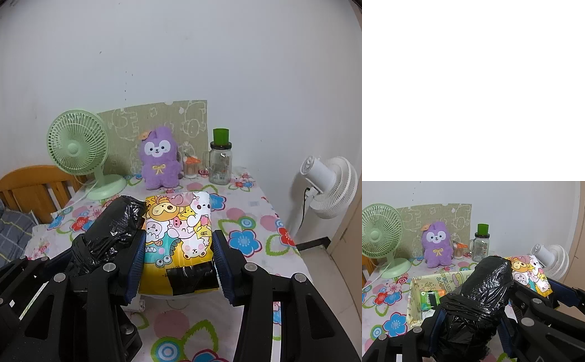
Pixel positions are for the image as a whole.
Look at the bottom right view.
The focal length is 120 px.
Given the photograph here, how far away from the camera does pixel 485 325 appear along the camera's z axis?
80 millimetres

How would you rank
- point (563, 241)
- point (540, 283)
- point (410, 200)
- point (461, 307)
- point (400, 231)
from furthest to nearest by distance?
1. point (563, 241)
2. point (410, 200)
3. point (400, 231)
4. point (540, 283)
5. point (461, 307)

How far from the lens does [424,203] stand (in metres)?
0.498

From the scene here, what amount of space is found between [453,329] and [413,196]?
0.620m

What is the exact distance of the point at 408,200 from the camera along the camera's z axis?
0.459 metres

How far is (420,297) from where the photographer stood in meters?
0.317

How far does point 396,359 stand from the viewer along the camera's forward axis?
18.3 cm

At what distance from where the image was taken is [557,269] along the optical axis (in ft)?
2.065

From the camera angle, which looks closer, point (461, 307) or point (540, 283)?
point (461, 307)

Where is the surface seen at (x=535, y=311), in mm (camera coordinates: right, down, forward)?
(39, 25, 66)

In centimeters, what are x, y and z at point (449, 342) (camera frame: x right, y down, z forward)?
(-1.7, 5.1, 7.7)

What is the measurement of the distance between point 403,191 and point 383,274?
16.01 inches

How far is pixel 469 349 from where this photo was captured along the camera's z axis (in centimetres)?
7.6

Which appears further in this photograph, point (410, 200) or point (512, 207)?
point (512, 207)

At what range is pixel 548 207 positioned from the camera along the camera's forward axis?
27.53 inches

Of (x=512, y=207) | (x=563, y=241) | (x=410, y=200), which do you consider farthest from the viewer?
(x=563, y=241)

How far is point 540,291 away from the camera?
112 mm

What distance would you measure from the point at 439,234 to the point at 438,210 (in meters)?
0.133

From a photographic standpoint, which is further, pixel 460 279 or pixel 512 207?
pixel 512 207

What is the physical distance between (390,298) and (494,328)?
0.411 m

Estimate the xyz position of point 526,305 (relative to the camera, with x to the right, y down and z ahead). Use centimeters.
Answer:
(3.9, 2.5, 8.1)

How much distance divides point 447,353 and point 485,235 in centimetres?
52.6

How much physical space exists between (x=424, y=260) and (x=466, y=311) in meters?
0.575
